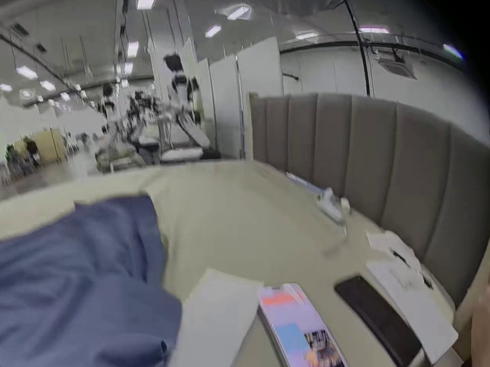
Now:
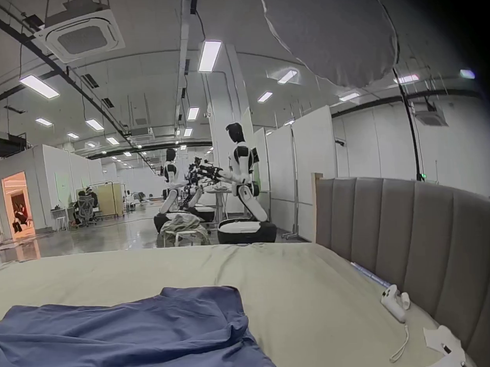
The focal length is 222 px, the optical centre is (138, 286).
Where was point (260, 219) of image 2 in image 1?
[202, 145]
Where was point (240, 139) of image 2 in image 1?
[178, 68]
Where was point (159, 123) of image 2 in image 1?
[97, 62]
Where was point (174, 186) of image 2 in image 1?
[113, 121]
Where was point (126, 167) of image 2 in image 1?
[66, 111]
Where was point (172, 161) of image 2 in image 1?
[109, 96]
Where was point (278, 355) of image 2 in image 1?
[186, 247]
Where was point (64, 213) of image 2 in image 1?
[4, 168]
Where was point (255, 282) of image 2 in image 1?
[177, 193]
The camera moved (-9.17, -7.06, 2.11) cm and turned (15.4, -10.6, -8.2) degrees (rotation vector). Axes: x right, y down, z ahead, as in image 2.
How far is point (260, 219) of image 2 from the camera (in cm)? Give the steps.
In image 1: (202, 145)
Lens distortion: too large to triangulate
Depth by eye ≈ 232.8 cm
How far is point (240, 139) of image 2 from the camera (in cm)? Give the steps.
In image 1: (178, 68)
Lens distortion: too large to triangulate
Depth by eye ≈ 203.1 cm
